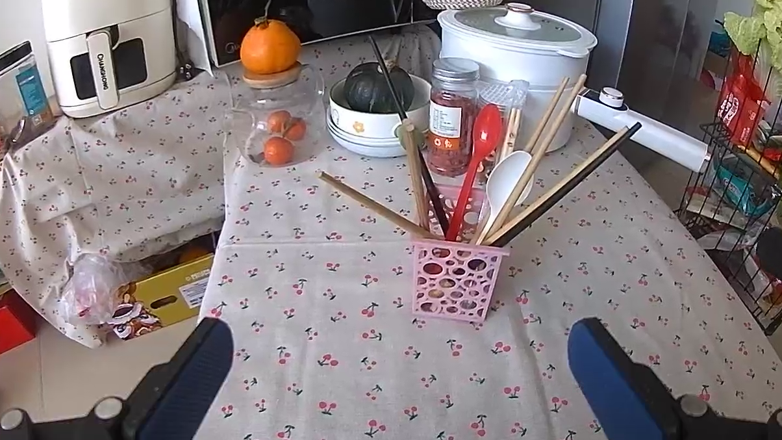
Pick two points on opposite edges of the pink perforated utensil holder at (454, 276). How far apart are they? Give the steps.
Actual size ≈ 7.0 cm
Edges: (413, 249), (502, 260)
Size in the image = √((502 - 413)² + (260 - 249)²) = 90 px
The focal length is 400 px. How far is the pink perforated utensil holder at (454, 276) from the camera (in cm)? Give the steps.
Depth = focal length × actual size / size in the image = 400 × 7.0 / 90 = 31.1 cm
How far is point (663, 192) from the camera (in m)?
0.980
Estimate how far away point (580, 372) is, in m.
0.097
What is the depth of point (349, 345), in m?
0.335
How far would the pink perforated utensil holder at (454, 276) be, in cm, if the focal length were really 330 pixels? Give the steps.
Depth = focal length × actual size / size in the image = 330 × 7.0 / 90 = 25.7 cm
